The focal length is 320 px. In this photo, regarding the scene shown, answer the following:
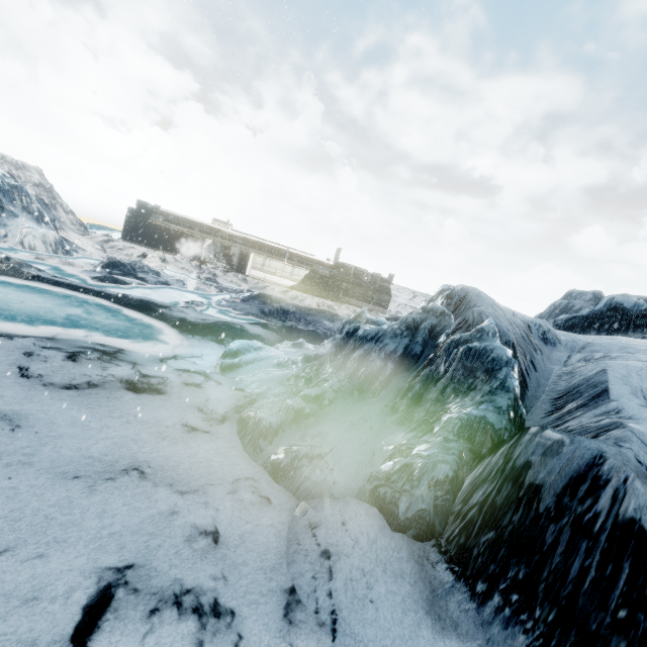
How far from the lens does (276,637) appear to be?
3793mm

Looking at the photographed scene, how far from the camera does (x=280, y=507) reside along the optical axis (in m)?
5.90

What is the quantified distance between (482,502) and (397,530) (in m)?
1.43

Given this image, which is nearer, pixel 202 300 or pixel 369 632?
pixel 369 632

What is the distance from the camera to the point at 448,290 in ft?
35.1

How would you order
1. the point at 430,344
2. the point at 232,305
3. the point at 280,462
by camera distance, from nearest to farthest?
the point at 280,462 < the point at 430,344 < the point at 232,305

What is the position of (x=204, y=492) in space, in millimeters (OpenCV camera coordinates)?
(-2090, 2979, 5691)

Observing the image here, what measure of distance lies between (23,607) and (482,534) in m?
5.48

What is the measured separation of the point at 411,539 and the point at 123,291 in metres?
20.2

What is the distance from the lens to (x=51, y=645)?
3135 mm

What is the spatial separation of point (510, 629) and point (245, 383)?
8.17 m

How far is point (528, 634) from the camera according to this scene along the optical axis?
373 centimetres

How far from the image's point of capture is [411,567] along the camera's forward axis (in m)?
4.77

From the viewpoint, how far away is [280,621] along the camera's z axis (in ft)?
13.0

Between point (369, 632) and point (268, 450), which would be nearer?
point (369, 632)

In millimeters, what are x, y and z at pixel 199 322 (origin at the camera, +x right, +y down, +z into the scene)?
(-5889, -24, 15383)

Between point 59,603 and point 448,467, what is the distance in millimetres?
5212

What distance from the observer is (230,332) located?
14961mm

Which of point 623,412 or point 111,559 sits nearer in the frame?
point 111,559

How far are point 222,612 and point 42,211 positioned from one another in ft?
108

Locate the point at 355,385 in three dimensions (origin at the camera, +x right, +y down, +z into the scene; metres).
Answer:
(0.78, 1.52, 7.93)

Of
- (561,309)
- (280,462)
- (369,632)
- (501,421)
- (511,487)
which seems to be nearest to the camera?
(369,632)

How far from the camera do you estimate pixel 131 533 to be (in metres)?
4.54
